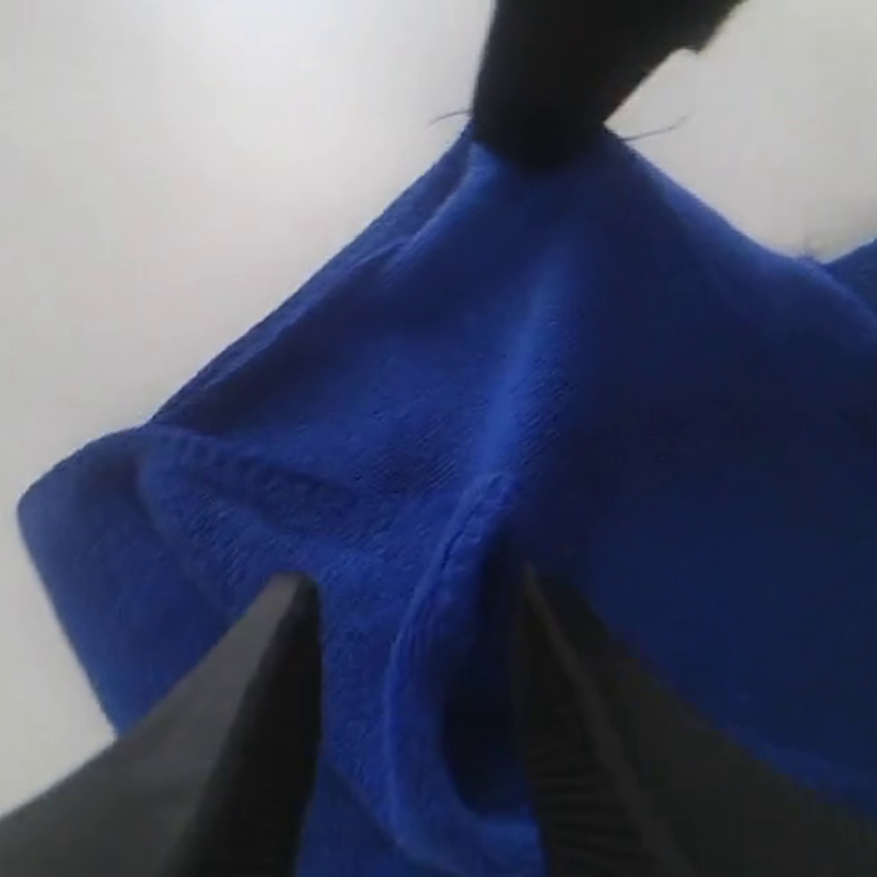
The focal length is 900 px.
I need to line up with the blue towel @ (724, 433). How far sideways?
Roughly 6.9 centimetres right.
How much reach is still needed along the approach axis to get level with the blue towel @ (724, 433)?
8.3 centimetres ahead.
